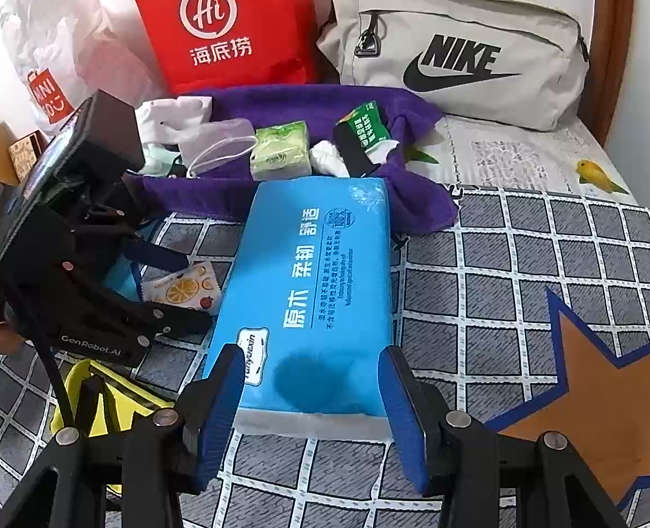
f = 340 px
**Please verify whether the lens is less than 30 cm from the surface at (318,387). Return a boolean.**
true

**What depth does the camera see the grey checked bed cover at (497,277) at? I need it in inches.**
~8.7 in

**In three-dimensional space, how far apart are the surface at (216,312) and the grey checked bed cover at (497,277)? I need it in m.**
~0.202 m

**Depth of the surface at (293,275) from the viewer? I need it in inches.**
~6.7 in

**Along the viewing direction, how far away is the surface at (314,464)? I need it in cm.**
~16.1 cm

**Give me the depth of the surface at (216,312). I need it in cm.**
~23.2 cm

